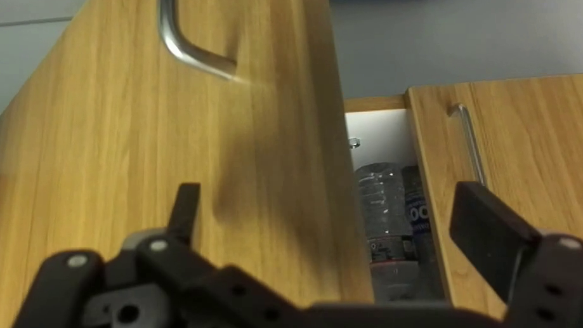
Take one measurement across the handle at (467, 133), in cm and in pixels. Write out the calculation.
True span ≈ 7.1 cm
Edge pixels: (455, 104), (484, 172)
Span in the image = √((484 − 455)² + (172 − 104)²) = 74 px
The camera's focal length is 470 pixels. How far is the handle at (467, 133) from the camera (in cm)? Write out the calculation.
Distance from the camera = focal length × true span ÷ span in the image = 470 × 7.1 ÷ 74 = 45.1 cm
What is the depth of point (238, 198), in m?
0.158
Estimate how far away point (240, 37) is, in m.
0.175
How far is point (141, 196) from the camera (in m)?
0.211
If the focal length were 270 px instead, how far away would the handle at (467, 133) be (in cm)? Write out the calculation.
Distance from the camera = focal length × true span ÷ span in the image = 270 × 7.1 ÷ 74 = 25.9 cm
